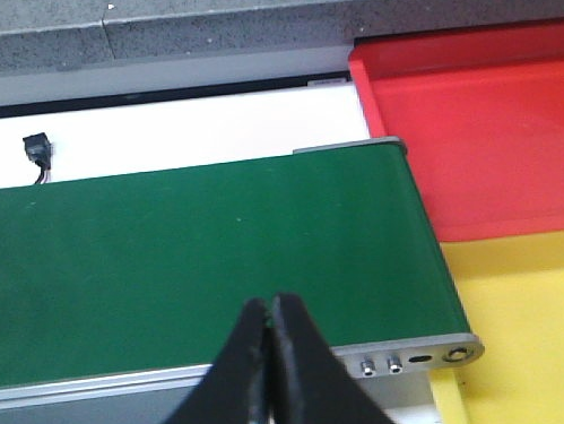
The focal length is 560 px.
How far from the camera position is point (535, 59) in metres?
0.543

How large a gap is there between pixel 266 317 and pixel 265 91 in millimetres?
474

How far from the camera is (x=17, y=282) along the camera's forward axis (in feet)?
1.071

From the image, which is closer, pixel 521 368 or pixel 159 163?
pixel 521 368

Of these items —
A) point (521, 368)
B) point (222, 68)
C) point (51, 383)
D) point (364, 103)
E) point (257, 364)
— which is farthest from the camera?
point (222, 68)

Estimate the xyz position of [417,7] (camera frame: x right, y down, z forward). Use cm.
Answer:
(11.8, -17.9, 48.5)

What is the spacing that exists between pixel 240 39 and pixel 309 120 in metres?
0.097

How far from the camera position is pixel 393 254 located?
12.71 inches

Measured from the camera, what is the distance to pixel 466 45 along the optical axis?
20.80 inches

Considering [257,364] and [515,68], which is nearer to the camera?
[257,364]

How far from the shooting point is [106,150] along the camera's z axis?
1.667ft

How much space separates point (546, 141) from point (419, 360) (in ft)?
0.894

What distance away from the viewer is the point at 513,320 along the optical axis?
0.366 meters

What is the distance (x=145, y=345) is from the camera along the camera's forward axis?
29.5 cm

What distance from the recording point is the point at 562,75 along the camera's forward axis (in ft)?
1.746

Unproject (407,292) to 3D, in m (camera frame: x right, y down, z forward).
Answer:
(0.068, 0.043, 0.306)

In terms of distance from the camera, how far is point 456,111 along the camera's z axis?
0.509 meters

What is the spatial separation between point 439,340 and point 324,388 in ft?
0.727

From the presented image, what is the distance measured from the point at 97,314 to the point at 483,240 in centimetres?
24.5

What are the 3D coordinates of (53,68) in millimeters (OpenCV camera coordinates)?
(-210, -132, 506)

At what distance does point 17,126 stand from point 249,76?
0.233m

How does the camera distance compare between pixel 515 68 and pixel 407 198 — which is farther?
pixel 515 68

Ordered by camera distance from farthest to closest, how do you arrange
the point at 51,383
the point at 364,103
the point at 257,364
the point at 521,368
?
the point at 364,103 > the point at 521,368 > the point at 51,383 > the point at 257,364
